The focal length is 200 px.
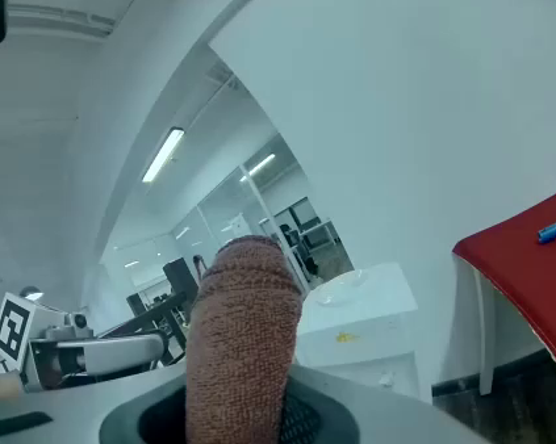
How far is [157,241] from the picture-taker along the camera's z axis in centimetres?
408.6

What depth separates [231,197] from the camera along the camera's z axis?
11.219 feet

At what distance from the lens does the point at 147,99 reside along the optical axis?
1.08 m

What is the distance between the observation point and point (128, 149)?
123.6 centimetres

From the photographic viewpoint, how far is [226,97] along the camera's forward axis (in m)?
3.02

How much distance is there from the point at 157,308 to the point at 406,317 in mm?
1403

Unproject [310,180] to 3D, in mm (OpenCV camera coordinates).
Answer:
(136, -170, 838)

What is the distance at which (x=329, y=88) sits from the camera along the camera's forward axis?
2.452 ft

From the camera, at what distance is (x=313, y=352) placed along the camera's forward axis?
1.388 feet

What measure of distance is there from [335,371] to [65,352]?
533 millimetres

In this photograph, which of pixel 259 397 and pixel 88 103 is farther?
pixel 88 103

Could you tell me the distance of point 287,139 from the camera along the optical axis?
84.9cm

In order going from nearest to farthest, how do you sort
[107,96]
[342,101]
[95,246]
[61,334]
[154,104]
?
[61,334], [342,101], [154,104], [107,96], [95,246]

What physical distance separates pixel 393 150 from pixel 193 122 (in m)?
2.76

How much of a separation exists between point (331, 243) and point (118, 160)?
19.262ft

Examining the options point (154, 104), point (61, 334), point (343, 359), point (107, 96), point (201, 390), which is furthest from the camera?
point (107, 96)

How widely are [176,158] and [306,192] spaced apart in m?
4.09

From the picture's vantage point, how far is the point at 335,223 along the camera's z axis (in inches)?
32.34

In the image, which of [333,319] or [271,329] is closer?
[271,329]

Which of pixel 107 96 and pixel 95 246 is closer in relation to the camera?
pixel 107 96

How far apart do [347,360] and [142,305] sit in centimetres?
265.8

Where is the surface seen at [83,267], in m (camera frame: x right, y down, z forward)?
(-3.383, 0.662, 2.389)

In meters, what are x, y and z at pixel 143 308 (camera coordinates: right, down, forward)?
(-1.741, 1.099, 2.048)
